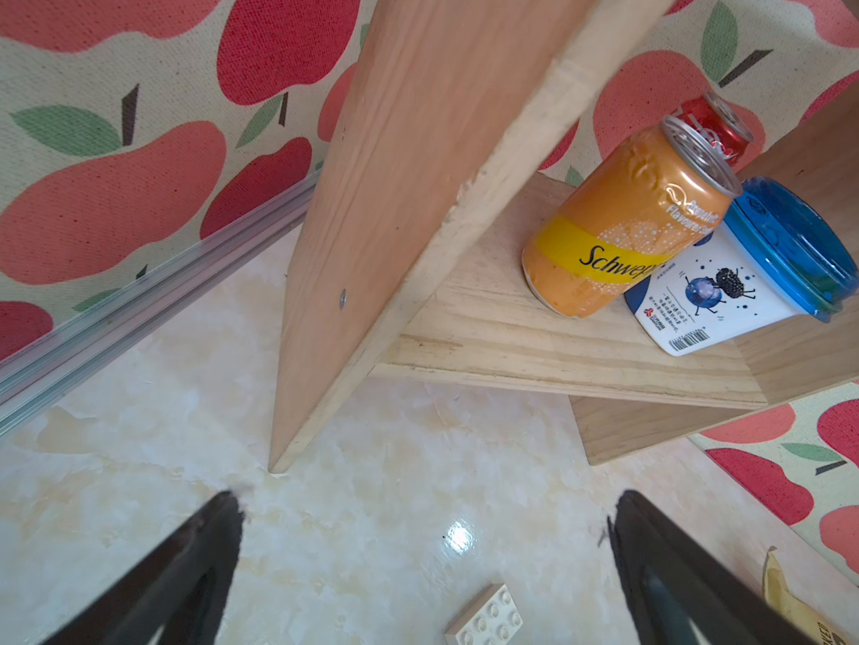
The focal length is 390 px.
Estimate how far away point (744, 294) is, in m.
0.26
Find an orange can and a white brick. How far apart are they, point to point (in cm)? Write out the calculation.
Orange can: pixel (625, 228), depth ≈ 21.2 cm
White brick: pixel (487, 613), depth ≈ 33.6 cm
Difference across the image ≈ 29.6 cm
Depth difference = 33.6 - 21.2 = 12.4 cm
Straight-line distance = √(difference across the image² + depth difference²) = √(29.6² + 12.4²) = 32.1 cm
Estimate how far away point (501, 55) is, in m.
0.10
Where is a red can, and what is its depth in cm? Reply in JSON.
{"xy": [718, 123], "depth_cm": 31.1}
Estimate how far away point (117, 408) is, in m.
0.31
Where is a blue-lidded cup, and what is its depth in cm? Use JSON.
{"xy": [739, 283], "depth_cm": 25.5}
